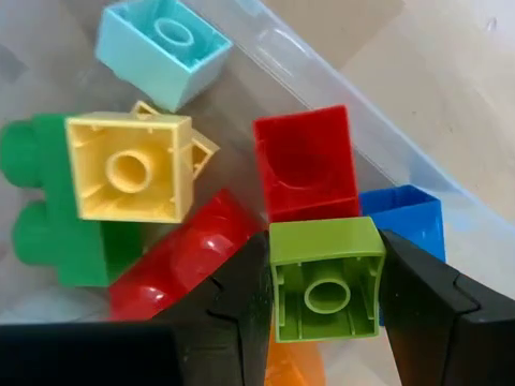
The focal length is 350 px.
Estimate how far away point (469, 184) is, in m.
0.167
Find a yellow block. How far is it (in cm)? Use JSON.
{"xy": [130, 150], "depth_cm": 10.6}
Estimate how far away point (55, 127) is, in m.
0.115
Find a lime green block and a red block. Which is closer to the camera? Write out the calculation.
Lime green block: pixel (327, 253), depth ≈ 8.9 cm
Red block: pixel (304, 151), depth ≈ 11.7 cm
Comparison: 8.9 < 11.7
Closer: lime green block
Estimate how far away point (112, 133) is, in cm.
10.7
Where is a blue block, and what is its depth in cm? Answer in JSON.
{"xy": [163, 49], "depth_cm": 11.0}
